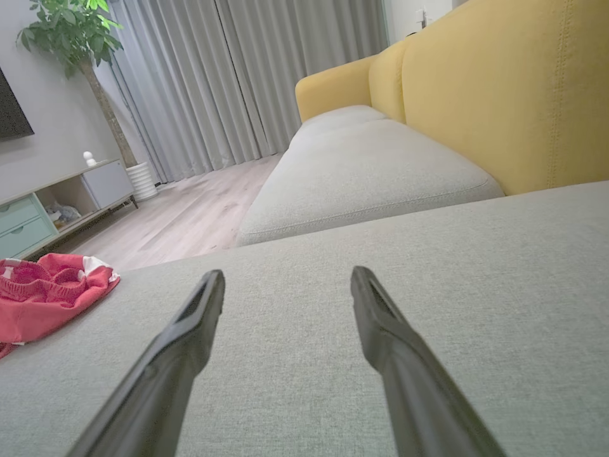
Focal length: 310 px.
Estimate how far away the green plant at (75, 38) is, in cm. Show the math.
Actual span ≈ 77.8 cm
Edges: (17, 38), (114, 38)
Span in pixels = 114 - 17 = 97 px
Depth = focal length · actual span / span in pixels = 310 · 77.8 / 97 = 248.6 cm
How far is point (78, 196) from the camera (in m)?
2.631
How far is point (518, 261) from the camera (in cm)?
28.0
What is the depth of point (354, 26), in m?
3.145
